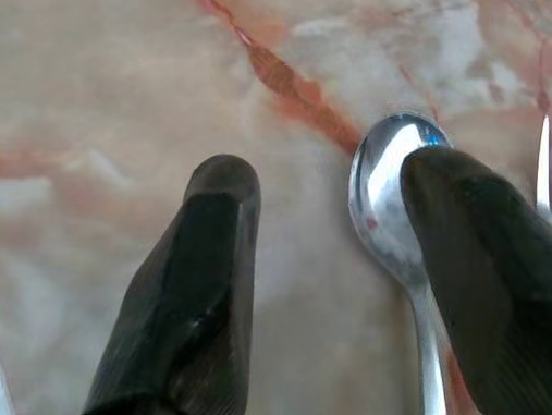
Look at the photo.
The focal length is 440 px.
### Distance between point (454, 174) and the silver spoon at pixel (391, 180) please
62 millimetres

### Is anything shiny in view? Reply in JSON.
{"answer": "yes"}

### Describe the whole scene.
A metal spoon lies on a marble-patterned surface in beige and white with reddish-brown veins. Two dark gripper fingers reach in from the bottom, the right one partly covering the spoon. A sliver of another shiny object shows at the right edge.

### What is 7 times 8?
7 times 8 is 56.

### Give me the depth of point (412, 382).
131 millimetres

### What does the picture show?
Two dark gripper fingers are over a marbled surface, with a shiny silver spoon by the right one.

